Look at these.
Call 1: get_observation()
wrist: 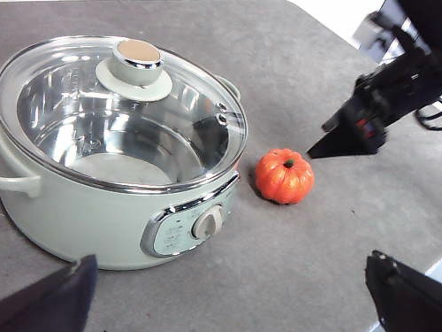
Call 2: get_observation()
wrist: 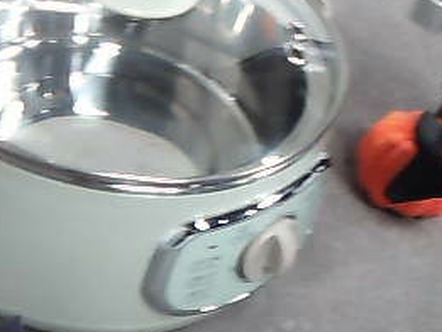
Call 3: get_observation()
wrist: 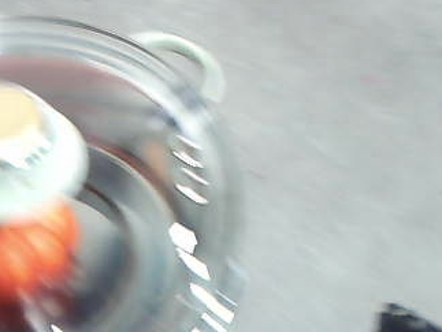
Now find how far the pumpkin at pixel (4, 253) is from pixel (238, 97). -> approximately 11.7 in
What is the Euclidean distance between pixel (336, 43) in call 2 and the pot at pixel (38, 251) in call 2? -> approximately 8.5 in
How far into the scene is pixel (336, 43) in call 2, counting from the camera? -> approximately 18.3 in
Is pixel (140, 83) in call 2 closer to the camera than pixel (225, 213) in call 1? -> nope
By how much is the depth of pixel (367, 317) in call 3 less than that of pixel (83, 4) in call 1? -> 14.4 in
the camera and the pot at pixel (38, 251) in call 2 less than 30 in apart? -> yep
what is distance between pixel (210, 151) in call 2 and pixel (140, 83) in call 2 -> approximately 2.6 in
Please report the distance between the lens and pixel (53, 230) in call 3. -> approximately 12.6 in
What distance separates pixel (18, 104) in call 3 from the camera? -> approximately 11.0 in
